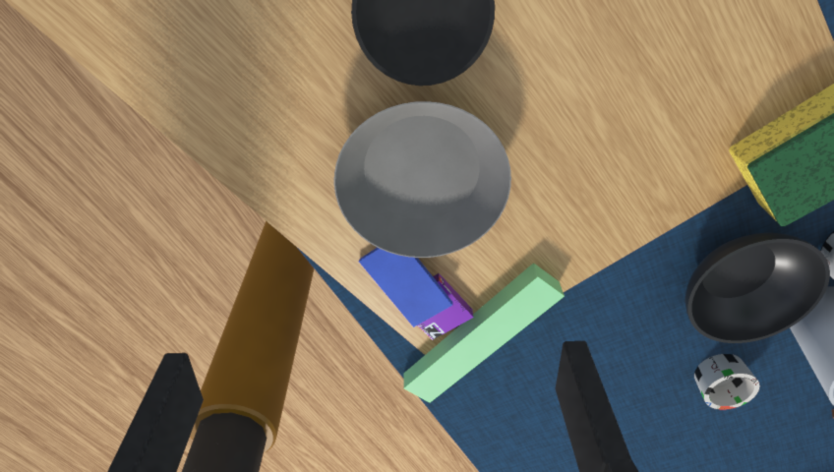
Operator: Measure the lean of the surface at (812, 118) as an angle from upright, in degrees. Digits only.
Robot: 2
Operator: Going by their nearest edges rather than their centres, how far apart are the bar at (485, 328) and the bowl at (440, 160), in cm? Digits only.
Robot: 7
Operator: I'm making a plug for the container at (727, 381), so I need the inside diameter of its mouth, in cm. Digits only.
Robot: 4
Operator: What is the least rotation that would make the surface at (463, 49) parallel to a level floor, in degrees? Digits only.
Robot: 42
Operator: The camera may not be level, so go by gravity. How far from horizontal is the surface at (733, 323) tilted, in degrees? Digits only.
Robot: 55
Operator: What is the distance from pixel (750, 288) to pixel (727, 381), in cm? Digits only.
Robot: 13
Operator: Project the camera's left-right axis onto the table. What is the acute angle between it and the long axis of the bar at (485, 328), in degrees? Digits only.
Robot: 50
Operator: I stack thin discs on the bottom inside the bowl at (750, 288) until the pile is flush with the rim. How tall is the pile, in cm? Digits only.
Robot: 3
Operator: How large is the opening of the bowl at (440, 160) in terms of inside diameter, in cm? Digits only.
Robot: 12
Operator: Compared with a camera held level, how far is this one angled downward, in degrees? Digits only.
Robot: 56
